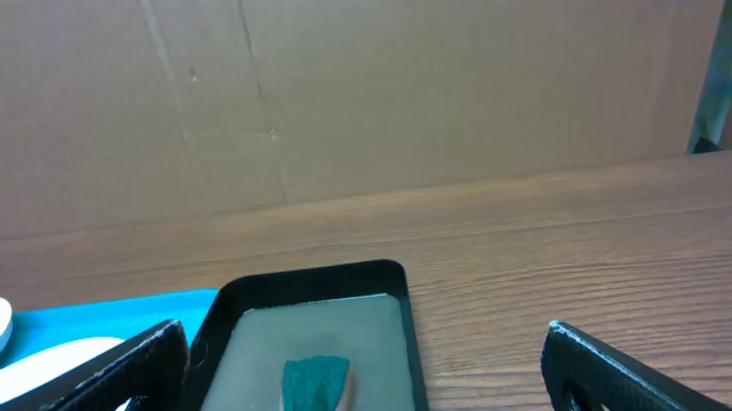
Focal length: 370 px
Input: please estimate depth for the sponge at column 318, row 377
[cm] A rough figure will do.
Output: 27 centimeters
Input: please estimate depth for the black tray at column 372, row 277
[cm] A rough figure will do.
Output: 38 centimeters
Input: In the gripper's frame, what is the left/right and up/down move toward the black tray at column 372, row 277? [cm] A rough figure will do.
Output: right by 1 centimeter, down by 15 centimeters
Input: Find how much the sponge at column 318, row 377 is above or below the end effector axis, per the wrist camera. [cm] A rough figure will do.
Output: down by 16 centimeters
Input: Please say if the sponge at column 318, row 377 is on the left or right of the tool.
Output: left
